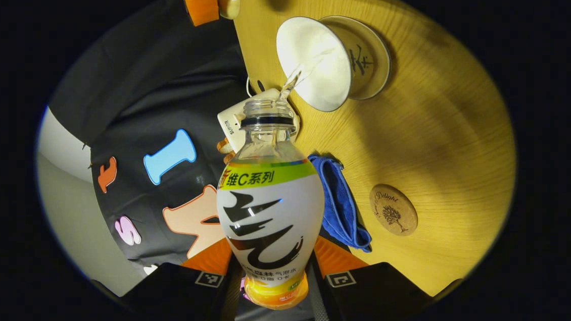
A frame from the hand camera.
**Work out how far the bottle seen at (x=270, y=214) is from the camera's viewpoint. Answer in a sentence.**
Along the camera's viewing axis, the bottle seen at (x=270, y=214) is 71 millimeters out.

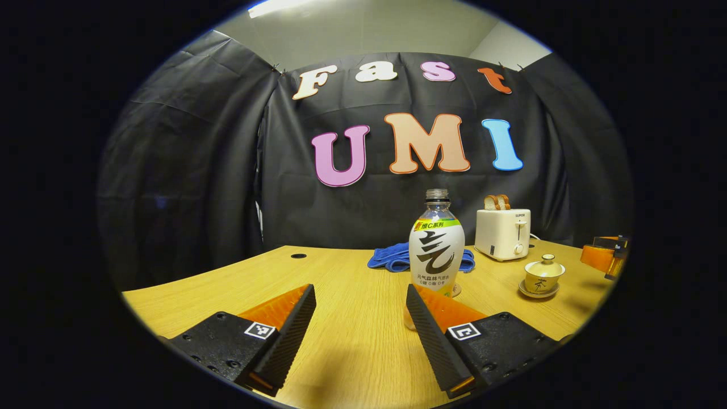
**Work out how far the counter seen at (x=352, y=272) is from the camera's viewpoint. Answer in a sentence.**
Along the camera's viewing axis, the counter seen at (x=352, y=272) is 445 millimeters out.

